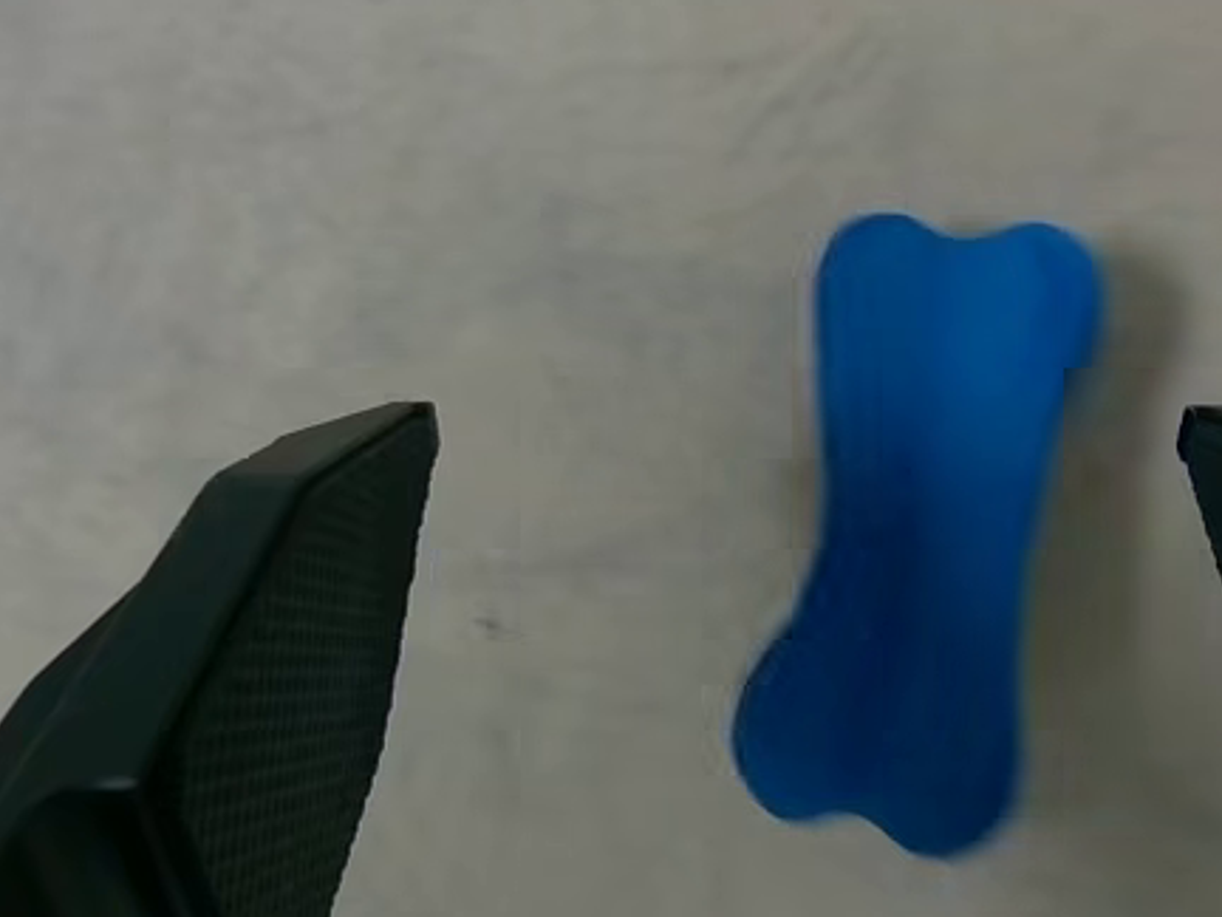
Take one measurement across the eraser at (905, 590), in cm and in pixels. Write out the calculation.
Physical span: about 6.8 cm
Opposite edges: (863, 819), (971, 237)
Span in pixels = sqrt((971 - 863)^2 + (819 - 237)^2) = 592 px
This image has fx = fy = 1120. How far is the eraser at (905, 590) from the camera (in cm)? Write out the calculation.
Depth = focal length * physical span / span in pixels = 1120 * 6.8 / 592 = 12.9 cm
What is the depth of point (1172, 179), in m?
0.139
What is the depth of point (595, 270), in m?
0.161
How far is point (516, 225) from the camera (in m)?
0.167
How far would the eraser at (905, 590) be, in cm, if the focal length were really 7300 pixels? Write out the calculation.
Depth = focal length * physical span / span in pixels = 7300 * 6.8 / 592 = 83.9 cm
